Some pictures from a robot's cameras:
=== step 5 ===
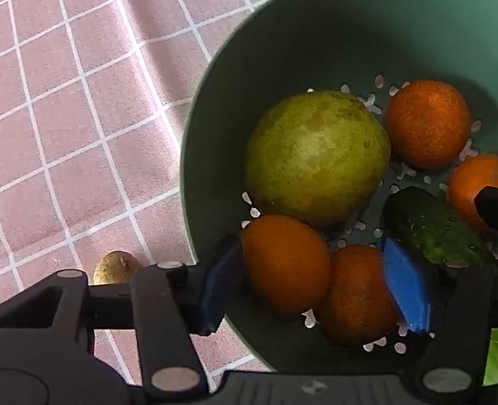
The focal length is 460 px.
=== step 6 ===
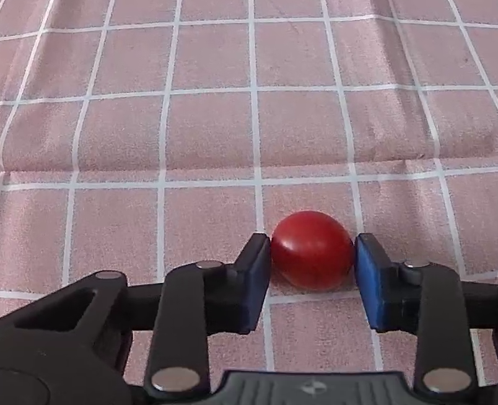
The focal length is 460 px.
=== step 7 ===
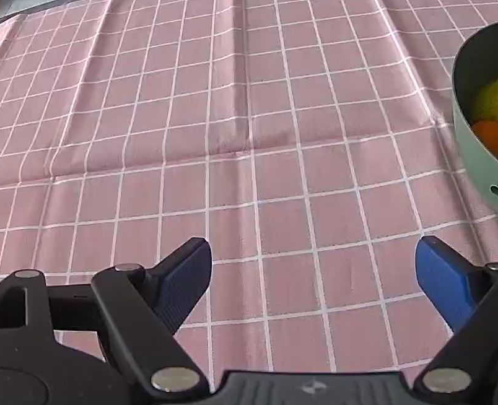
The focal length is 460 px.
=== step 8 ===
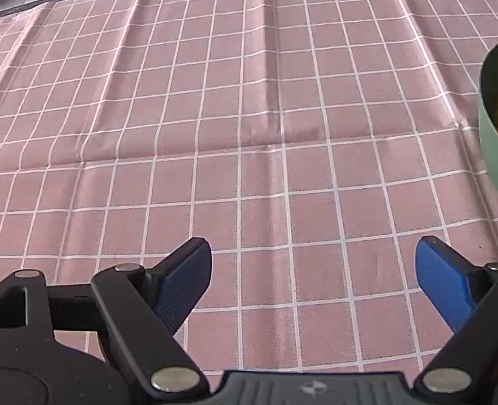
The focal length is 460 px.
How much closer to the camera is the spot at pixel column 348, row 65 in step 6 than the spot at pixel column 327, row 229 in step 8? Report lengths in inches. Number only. 5.5
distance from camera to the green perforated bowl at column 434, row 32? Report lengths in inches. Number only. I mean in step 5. 8.4
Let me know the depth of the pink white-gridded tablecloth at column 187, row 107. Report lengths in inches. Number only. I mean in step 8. 17.7
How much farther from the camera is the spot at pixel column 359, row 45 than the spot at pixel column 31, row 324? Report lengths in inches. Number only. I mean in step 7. 14.4
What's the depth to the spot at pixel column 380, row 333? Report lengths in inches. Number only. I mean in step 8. 11.6
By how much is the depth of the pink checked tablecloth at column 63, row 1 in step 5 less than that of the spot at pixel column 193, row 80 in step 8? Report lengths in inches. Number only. 7.6
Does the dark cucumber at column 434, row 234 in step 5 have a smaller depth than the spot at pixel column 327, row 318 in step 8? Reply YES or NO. YES.
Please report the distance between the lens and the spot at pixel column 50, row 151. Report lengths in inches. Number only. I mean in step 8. 17.3
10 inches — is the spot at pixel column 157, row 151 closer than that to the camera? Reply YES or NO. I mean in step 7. NO.
